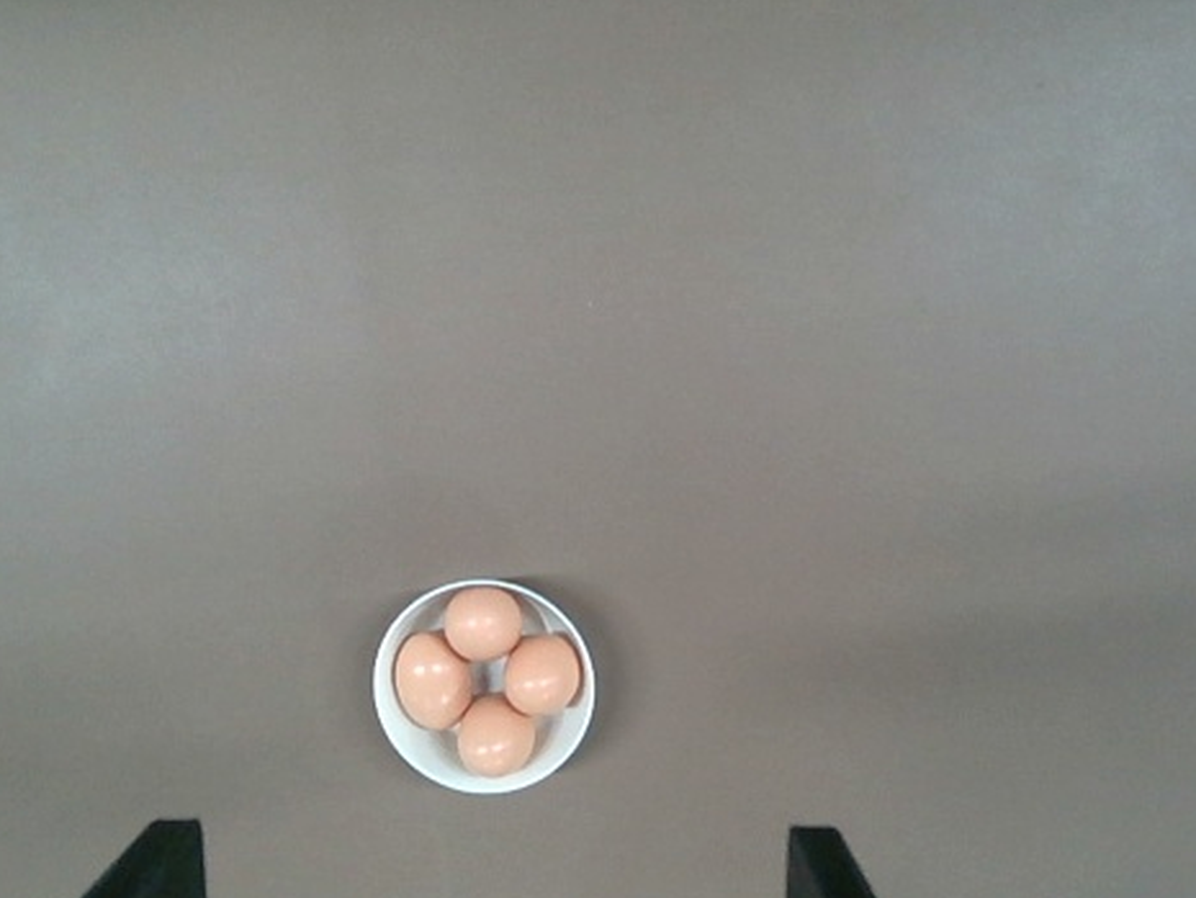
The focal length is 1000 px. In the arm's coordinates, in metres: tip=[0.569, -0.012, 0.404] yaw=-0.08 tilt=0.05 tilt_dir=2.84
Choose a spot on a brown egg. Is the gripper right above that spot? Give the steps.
Brown egg: pixel (435, 680)
Going straight down, the gripper lands at: (575, 515)
Gap right in the picture ≈ -0.075 m
Gap up in the picture ≈ -0.082 m
Picture right, in the arm's axes = (cos(yaw), sin(yaw)) = (cos(-0.08), sin(-0.08)) = (0.997, -0.080)
Picture up, in the arm's axes = (-sin(yaw), cos(yaw)) = (0.080, 0.997)
Move = gap right * picture right + gap up * picture up = -0.075 * (0.997, -0.080) + (-0.082) * (0.080, 0.997) = (-0.081, -0.076) m
New position = tip + move = (0.569, -0.012) + (-0.081, -0.076) = (0.488, -0.088) m
Distance to move = sqrt((-0.081)^2 + (-0.076)^2) = 0.111 m
Lined up (within 0.02 m)? 0.111 >= 0.02, so no
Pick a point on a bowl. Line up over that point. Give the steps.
Bowl: pixel (428, 752)
Going straight down, the gripper lands at: (575, 515)
Gap right in the picture ≈ -0.081 m
Gap up in the picture ≈ -0.126 m
Picture right, in the arm's axes = (cos(yaw), sin(yaw)) = (cos(-0.08), sin(-0.08)) = (0.997, -0.080)
Picture up, in the arm's axes = (-sin(yaw), cos(yaw)) = (0.080, 0.997)
Move = gap right * picture right + gap up * picture up = -0.081 * (0.997, -0.080) + (-0.126) * (0.080, 0.997) = (-0.091, -0.119) m
New position = tip + move = (0.569, -0.012) + (-0.091, -0.119) = (0.478, -0.131) m
Distance to move = sqrt((-0.091)^2 + (-0.119)^2) = 0.150 m
Lined up before moving (within 0.02 m)? 0.150 >= 0.02, so no
